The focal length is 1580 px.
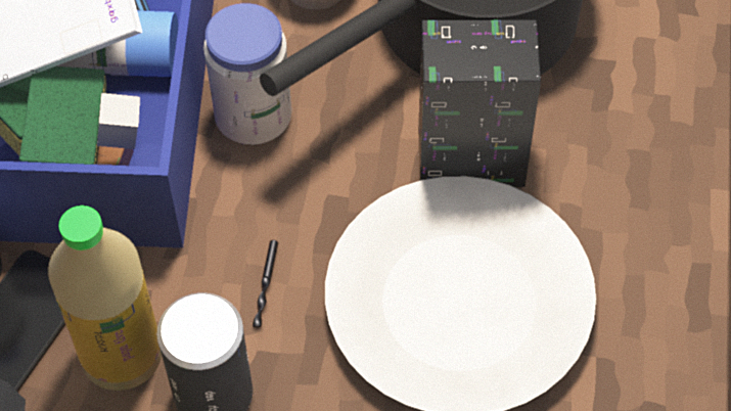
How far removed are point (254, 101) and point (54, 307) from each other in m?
0.247

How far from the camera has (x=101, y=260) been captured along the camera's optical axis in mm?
1178

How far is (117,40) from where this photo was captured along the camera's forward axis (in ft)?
4.418

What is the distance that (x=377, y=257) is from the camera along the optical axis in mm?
1377

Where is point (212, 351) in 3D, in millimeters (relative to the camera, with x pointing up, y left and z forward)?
(-111, 117, 1207)

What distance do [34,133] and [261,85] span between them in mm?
199

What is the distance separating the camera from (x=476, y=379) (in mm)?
1317

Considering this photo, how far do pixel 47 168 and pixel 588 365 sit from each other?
1.572 ft

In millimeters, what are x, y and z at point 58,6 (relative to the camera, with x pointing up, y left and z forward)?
(171, 263, 1359)

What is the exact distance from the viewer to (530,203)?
1.389 m

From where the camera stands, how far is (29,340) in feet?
4.394

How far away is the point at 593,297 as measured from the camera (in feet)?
4.394

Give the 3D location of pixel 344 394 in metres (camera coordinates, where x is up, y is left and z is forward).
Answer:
(-0.158, 0.018, 1.320)

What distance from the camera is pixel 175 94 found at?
1.333 metres

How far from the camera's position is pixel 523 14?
54.48 inches

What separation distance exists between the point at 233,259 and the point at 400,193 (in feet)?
0.516
